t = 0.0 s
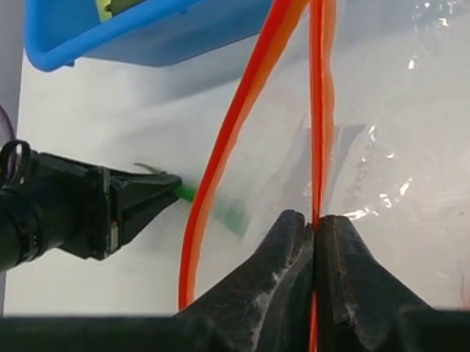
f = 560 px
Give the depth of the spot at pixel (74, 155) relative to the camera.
The spot at pixel (74, 155) sits about 696 mm away.
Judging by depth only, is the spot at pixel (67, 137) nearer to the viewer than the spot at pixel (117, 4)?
no
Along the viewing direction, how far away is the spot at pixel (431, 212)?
370 mm or so.
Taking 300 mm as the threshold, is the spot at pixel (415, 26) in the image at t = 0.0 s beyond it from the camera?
yes
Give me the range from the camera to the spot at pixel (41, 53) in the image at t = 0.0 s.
513 mm from the camera.
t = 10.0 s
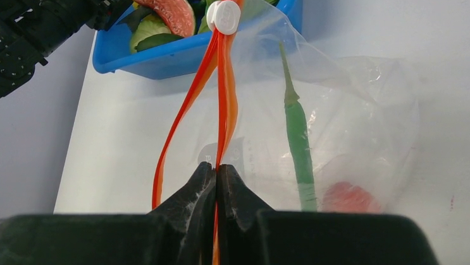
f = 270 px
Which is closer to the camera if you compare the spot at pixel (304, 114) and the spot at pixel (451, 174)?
The spot at pixel (451, 174) is in front.
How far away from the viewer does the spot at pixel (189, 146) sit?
Somewhere near 488 mm.
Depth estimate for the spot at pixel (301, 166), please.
Approximately 372 mm.
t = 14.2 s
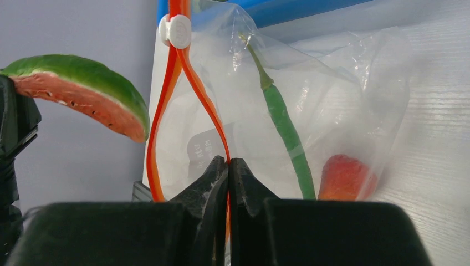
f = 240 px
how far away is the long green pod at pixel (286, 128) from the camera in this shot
Maybe 380 mm.
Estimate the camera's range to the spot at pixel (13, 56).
It's about 530 mm away.
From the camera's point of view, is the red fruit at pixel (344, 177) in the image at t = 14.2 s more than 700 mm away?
no
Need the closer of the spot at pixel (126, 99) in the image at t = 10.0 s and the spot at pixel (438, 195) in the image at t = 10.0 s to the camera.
The spot at pixel (438, 195) in the image at t = 10.0 s is nearer the lens.
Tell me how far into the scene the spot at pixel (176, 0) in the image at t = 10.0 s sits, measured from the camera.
Its depth is about 501 mm.
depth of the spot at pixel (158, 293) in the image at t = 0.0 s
Estimated at 562 mm.
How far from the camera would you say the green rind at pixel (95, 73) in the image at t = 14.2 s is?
Somewhere near 232 mm.
